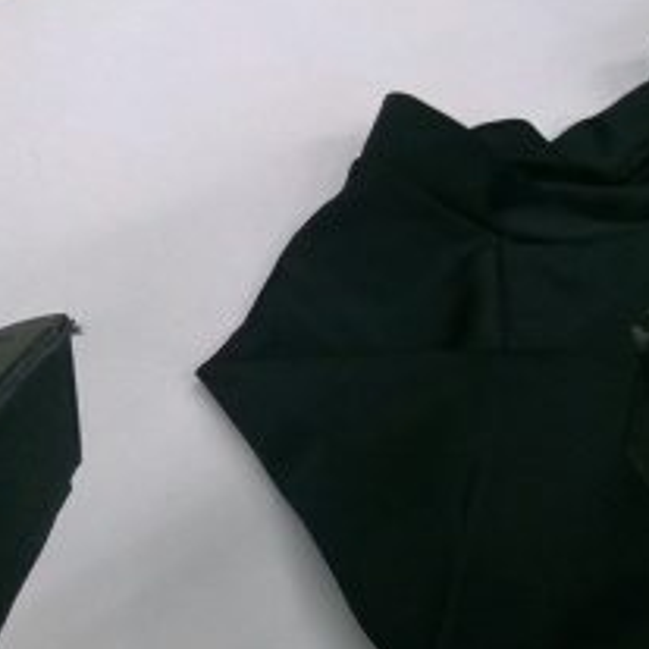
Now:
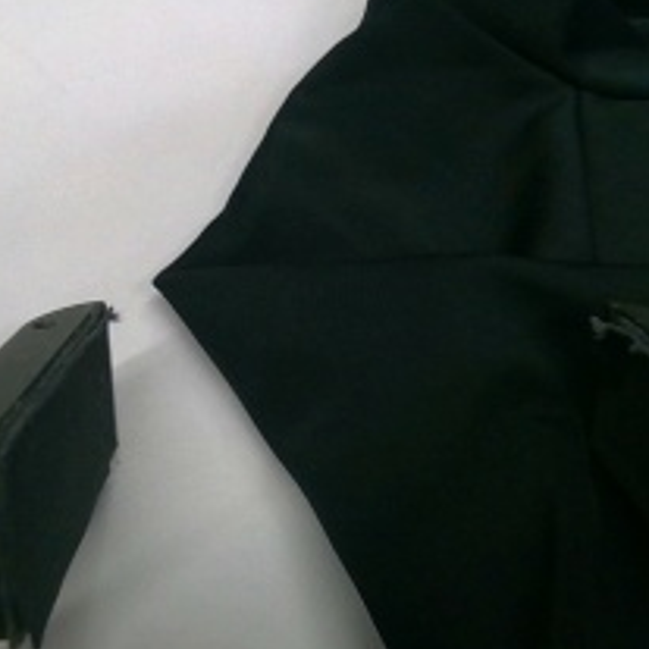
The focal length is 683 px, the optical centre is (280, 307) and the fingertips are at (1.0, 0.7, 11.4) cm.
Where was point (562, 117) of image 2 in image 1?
[487, 257]
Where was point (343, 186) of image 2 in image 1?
[328, 307]
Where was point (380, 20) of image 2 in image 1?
[358, 188]
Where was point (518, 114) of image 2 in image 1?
[455, 255]
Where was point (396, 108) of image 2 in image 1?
[367, 251]
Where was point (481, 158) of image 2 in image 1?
[427, 287]
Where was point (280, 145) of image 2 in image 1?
[286, 276]
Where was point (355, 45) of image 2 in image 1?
[340, 205]
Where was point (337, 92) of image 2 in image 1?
[326, 238]
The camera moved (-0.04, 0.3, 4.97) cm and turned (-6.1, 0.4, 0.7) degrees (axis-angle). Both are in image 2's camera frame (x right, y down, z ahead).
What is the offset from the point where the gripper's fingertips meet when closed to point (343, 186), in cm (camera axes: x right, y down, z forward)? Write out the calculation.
Match in image 1: (328, 307)
Lens distortion: small
Without the rotation = (328, 307) rotated by (6.1, -0.4, -0.7) degrees = (323, 233)
Parallax in y = 233 − 186 = 47 px
Pixels from centre = 233 − 307 = -74 px
Depth = (focal length × move down − pixels from centre × move ahead) ÷ parallax = (683 × 0.3 − (-74) × 4.97) ÷ 47 = (204.9 − (-367.78)) ÷ 47 = 572.68 ÷ 47 = 12.2 cm
Right of the camera = (x − centre x) × depth ÷ focal length = (343 − 280) × 12.2 ÷ 683 = 1.1 cm
Down from the camera = (y − centre y) × depth ÷ focal length = (186 − 307) × 12.2 ÷ 683 = -2.2 cm
Offset = (right, down, depth) − fingertips = (1.1, -2.2, 12.2) − (1.0, 0.7, 11.4) = (0.1, -2.9, 0.8) cm
If I closed now, would that point be between the fingertips? no
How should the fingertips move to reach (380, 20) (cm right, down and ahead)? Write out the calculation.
Match in image 1: (358, 188)
Lens distortion: small
Without the rotation = (358, 188) rotated by (6.1, -0.4, -0.7) degrees = (353, 111)
Parallax in y = 111 − 20 = 91 px
Pixels from centre = 111 − 307 = -196 px
Depth = (focal length × move down − pixels from centre × move ahead) ÷ parallax = (683 × 0.3 − (-196) × 4.97) ÷ 91 = (204.9 − (-974.12)) ÷ 91 = 1179.02 ÷ 91 = 13.0 cm
Right of the camera = (x − centre x) × depth ÷ focal length = (380 − 280) × 13.0 ÷ 683 = 1.9 cm
Down from the camera = (y − centre y) × depth ÷ focal length = (20 − 307) × 13.0 ÷ 683 = -5.5 cm
Offset = (right, down, depth) − fingertips = (1.9, -5.5, 13.0) − (1.0, 0.7, 11.4) = (0.9, -6.2, 1.6) cm
If I closed now, would that point be between the fingertips? no
